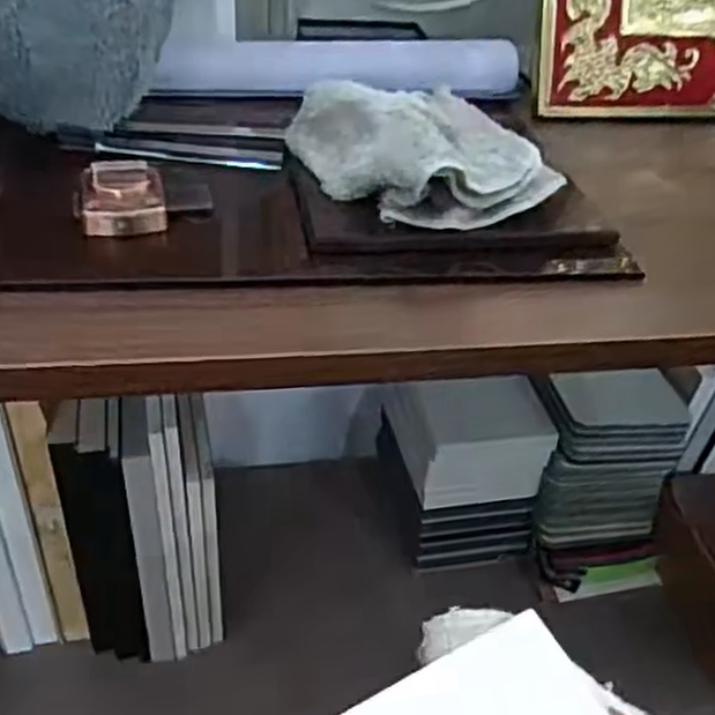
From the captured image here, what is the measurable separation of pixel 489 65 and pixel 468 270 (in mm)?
223

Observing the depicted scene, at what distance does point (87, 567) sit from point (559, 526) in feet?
1.190

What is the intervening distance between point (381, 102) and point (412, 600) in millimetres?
501

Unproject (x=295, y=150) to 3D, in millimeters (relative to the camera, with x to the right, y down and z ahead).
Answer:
(-33, -110, 427)

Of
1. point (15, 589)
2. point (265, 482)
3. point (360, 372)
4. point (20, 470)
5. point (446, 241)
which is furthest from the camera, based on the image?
point (265, 482)

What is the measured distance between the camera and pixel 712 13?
1.755ft

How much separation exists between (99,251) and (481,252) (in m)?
0.178

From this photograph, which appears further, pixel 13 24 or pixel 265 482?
pixel 265 482

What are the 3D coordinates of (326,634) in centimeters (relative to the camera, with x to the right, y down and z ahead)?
(-2.9, 25.5, 73.9)

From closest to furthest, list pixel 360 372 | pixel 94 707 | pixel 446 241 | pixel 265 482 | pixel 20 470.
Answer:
1. pixel 360 372
2. pixel 446 241
3. pixel 20 470
4. pixel 94 707
5. pixel 265 482

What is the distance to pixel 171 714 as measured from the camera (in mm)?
682

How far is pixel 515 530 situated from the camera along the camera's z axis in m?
0.668

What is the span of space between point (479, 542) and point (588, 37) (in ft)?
1.311

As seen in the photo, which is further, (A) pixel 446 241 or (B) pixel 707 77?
(B) pixel 707 77

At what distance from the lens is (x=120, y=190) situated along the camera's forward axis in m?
0.374

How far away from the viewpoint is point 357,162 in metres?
0.379

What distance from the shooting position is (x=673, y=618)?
0.618 metres

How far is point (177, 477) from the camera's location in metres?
0.502

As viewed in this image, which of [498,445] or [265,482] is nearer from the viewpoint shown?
[498,445]

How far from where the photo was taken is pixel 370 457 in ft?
2.509

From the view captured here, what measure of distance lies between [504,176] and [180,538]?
31.7 centimetres

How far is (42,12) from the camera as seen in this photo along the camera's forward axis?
0.374 meters

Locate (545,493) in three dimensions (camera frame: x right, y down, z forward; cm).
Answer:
(15.3, 11.1, 65.0)
